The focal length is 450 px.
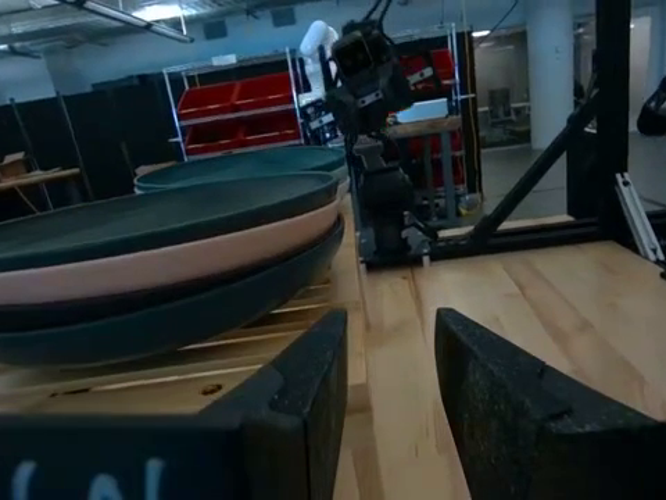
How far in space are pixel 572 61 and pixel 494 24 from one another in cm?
95.0

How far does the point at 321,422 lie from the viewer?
0.068 metres

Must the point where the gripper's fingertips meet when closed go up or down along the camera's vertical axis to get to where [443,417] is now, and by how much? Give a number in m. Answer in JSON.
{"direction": "down", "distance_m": 0.124}

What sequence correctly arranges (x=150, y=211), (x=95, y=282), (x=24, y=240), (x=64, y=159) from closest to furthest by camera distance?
(x=95, y=282)
(x=24, y=240)
(x=150, y=211)
(x=64, y=159)

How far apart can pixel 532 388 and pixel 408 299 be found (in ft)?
1.861

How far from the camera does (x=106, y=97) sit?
14.687ft

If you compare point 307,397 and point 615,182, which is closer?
point 307,397

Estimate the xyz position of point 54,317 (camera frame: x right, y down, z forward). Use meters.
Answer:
(-0.095, 0.023, 0.158)

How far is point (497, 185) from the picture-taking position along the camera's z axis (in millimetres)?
4442

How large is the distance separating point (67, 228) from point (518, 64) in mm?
5580

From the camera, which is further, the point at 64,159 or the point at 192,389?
the point at 64,159

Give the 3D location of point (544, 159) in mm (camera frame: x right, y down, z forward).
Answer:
(343, -147, 708)

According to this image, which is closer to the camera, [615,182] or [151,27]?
[615,182]

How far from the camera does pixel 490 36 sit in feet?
16.217

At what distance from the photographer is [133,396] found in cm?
17.5

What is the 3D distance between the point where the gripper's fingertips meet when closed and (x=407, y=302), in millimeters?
522

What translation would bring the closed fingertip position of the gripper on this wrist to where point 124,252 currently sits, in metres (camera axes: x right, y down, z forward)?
(-0.087, -0.019, 0.047)

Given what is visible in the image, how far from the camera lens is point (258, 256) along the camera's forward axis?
178 millimetres

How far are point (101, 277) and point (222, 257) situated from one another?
0.040m

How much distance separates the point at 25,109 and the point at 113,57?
3.346 feet

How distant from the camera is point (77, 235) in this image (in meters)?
0.270

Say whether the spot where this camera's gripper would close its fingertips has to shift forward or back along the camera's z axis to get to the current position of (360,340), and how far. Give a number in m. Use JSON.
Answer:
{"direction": "forward", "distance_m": 0.074}

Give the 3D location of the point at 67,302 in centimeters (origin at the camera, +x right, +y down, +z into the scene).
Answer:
(-9.0, 1.8, 15.7)

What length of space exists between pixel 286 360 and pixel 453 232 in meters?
0.866

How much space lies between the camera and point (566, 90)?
4.870 meters

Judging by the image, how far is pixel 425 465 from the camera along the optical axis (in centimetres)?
33.0

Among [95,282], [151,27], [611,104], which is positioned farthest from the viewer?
[151,27]
